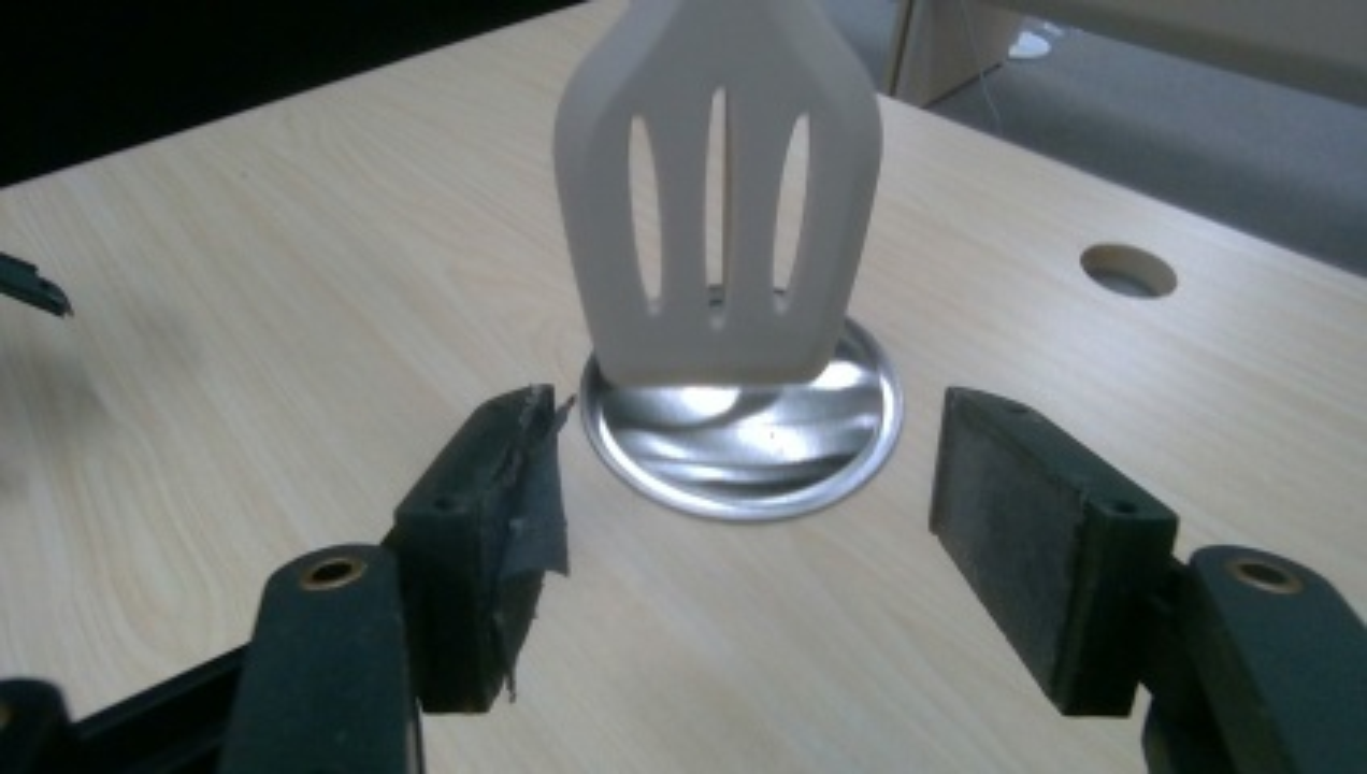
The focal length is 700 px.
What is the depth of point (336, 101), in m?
0.529
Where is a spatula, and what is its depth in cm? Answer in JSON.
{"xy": [756, 53], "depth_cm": 14.7}
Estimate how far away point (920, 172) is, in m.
0.458
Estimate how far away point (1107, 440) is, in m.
0.306
